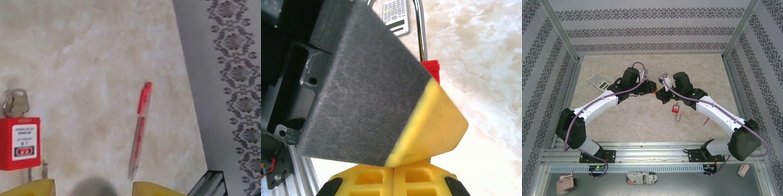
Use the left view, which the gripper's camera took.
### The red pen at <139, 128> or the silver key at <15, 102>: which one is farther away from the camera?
The red pen is further away.

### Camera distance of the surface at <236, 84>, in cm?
I'd estimate 67.5 centimetres.

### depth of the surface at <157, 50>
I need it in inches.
I'd say 22.3 inches.

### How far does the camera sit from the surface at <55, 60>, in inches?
About 14.9 inches.

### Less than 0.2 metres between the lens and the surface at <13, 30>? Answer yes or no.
no

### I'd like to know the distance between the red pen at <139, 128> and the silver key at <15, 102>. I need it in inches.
8.7 inches or so.

